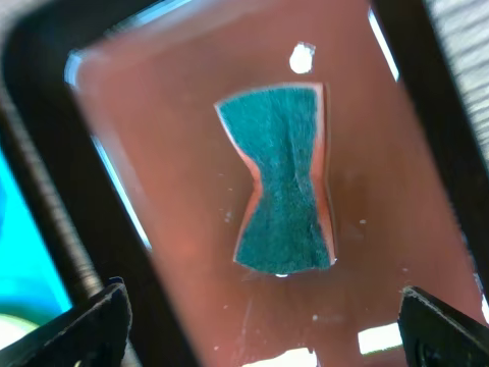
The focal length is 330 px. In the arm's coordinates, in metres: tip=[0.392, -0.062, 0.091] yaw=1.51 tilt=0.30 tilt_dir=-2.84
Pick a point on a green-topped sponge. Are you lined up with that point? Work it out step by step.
Green-topped sponge: pixel (282, 184)
Spot straight below the gripper: (278, 233)
Offset right in the picture: about 0.002 m
Offset up in the picture: about 0.024 m
Picture right, in the arm's axes = (cos(yaw), sin(yaw)) = (cos(1.51), sin(1.51)) = (0.061, 0.998)
Picture up, in the arm's axes = (-sin(yaw), cos(yaw)) = (-0.998, 0.061)
Move = offset right * picture right + offset up * picture up = 0.002 * (0.061, 0.998) + 0.024 * (-0.998, 0.061) = (-0.024, 0.003) m
Target = tip + move = (0.392, -0.062) + (-0.024, 0.003) = (0.368, -0.059) m
Length of the move = sqrt((-0.024)^2 + 0.003^2) = 0.024 m
Lined up (within 0.02 m)? 0.024 >= 0.02, so no
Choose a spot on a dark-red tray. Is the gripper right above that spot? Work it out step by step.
Dark-red tray: pixel (387, 204)
Spot straight below the gripper: (278, 233)
Offset right in the picture: about 0.058 m
Offset up in the picture: about 0.010 m
Picture right, in the arm's axes = (cos(yaw), sin(yaw)) = (cos(1.51), sin(1.51)) = (0.061, 0.998)
Picture up, in the arm's axes = (-sin(yaw), cos(yaw)) = (-0.998, 0.061)
Move = offset right * picture right + offset up * picture up = 0.058 * (0.061, 0.998) + 0.010 * (-0.998, 0.061) = (-0.006, 0.058) m
Target = tip + move = (0.392, -0.062) + (-0.006, 0.058) = (0.386, -0.004) m
Length of the move = sqrt((-0.006)^2 + 0.058^2) = 0.058 m
Lined up (within 0.02 m)? 0.058 >= 0.02, so no
